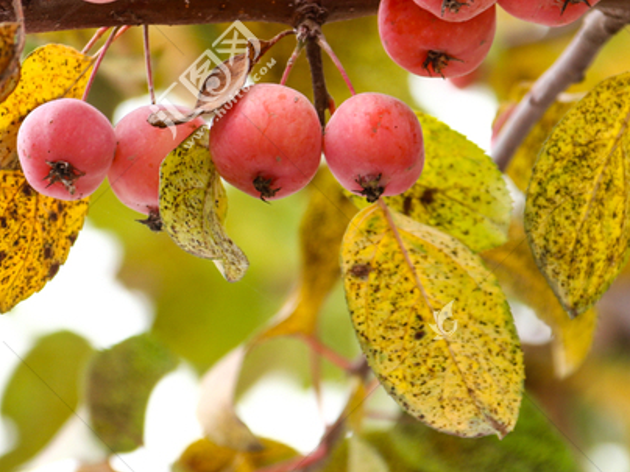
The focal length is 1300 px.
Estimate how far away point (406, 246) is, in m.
0.22
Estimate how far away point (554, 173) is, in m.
0.22
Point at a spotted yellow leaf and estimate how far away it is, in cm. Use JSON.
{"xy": [590, 190], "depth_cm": 22.1}
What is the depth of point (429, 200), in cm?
24.6
